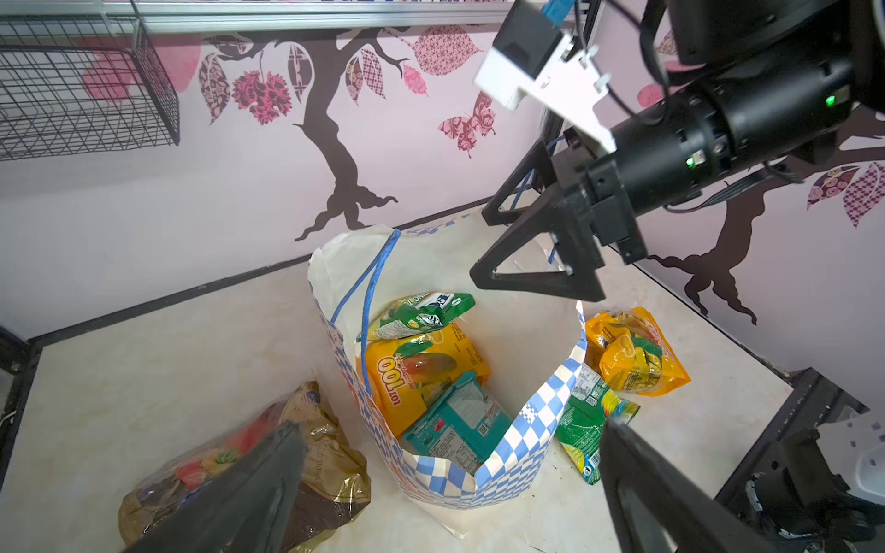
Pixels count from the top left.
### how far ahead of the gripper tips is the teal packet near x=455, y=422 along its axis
Around 24.1 centimetres forward.

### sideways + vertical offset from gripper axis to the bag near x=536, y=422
The in-plane displacement from the gripper axis to the bag near x=536, y=422 amounts to 6.9 centimetres to the right and 11.9 centimetres down.

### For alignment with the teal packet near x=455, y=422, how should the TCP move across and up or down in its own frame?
Move the gripper 1.4 centimetres to the right and 30.4 centimetres down.

